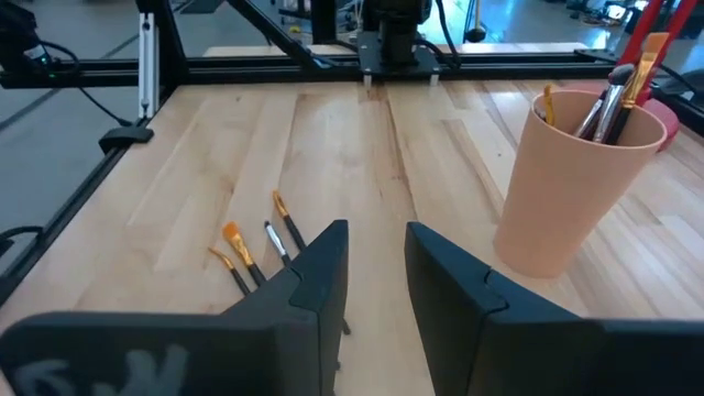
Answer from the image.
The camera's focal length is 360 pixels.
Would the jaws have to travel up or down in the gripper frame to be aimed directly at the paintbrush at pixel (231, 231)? You'd move down.
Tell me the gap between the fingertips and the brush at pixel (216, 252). 23.7 centimetres, roughly.
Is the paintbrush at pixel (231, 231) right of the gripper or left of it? Left!
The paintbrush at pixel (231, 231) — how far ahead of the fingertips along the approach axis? Looks like 19.6 centimetres.
